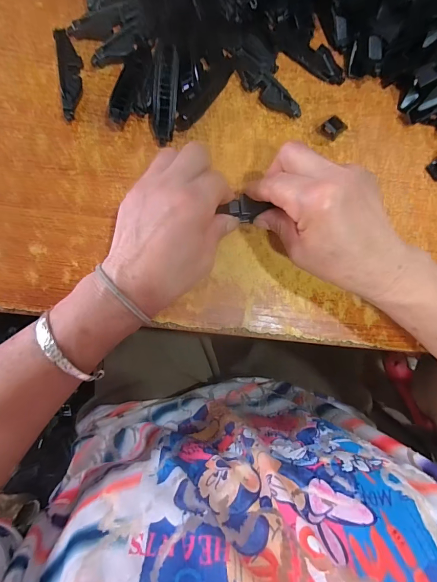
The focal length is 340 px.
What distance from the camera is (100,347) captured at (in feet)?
0.768

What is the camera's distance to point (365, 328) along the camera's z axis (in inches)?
12.03

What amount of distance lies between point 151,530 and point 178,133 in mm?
308

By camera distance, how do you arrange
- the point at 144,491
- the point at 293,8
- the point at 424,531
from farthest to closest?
1. the point at 293,8
2. the point at 144,491
3. the point at 424,531

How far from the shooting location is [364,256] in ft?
0.753

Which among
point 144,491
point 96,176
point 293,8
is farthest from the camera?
point 293,8

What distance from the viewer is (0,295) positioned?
10.85 inches

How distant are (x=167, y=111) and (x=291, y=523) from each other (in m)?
0.318

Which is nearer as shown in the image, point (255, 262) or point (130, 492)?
point (130, 492)

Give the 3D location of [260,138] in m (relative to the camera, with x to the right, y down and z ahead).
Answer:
(0.040, -0.145, 0.320)

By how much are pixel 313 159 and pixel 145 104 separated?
0.531 feet

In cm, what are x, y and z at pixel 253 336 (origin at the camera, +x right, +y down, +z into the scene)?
(3.1, 4.0, 29.5)

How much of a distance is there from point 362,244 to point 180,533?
0.205 m

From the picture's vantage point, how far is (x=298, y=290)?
0.995ft

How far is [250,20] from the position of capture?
30.8 centimetres

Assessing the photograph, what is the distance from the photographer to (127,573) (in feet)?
0.554

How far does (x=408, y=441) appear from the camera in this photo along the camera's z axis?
1.914 ft

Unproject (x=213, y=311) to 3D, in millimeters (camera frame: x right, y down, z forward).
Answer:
(-5, 18, 293)

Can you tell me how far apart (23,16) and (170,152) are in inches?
8.39

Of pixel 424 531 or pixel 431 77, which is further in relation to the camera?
pixel 431 77

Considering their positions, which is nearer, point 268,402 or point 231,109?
point 231,109

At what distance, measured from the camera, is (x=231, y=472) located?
0.731 feet

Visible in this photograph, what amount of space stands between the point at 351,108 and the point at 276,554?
372 millimetres
